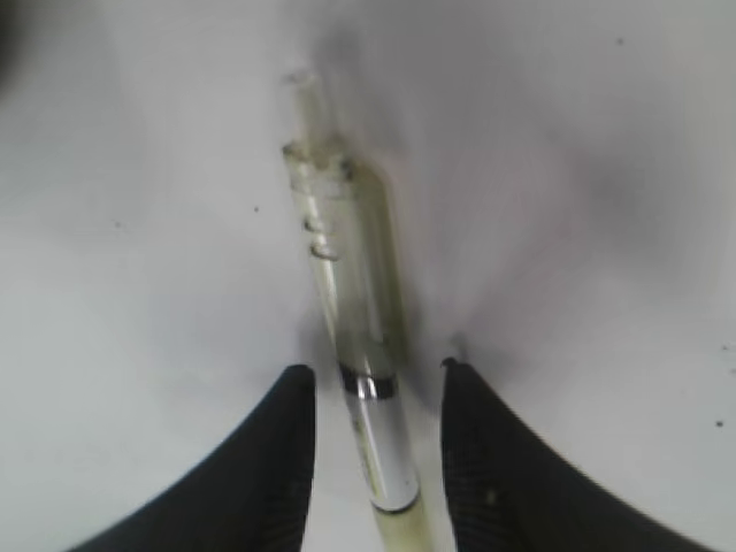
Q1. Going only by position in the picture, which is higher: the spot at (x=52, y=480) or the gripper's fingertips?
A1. The gripper's fingertips are higher in the picture.

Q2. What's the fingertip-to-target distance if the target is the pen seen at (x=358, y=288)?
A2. Estimated at 1.2 inches.

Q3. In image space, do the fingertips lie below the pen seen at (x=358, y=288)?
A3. Yes.

